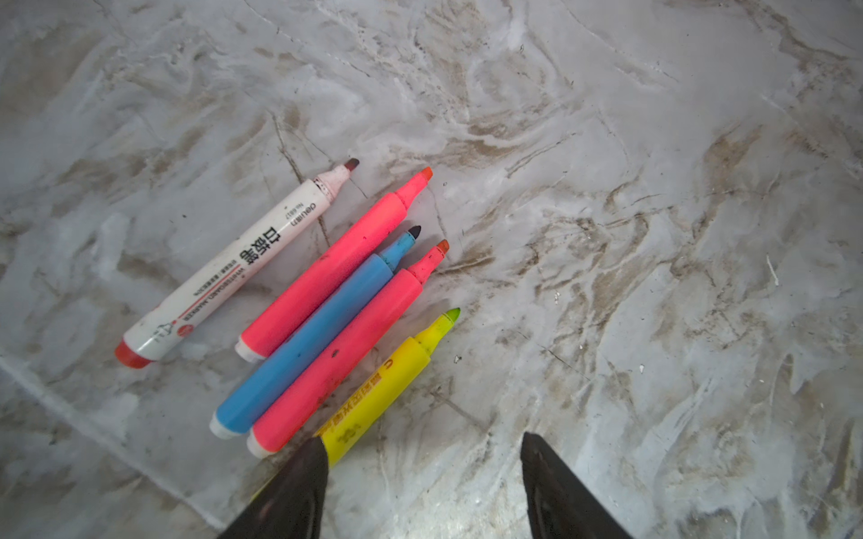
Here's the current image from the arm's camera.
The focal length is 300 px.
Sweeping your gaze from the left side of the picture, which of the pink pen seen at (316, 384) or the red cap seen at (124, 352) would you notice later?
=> The pink pen.
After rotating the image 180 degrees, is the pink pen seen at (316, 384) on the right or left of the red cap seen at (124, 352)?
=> Left.
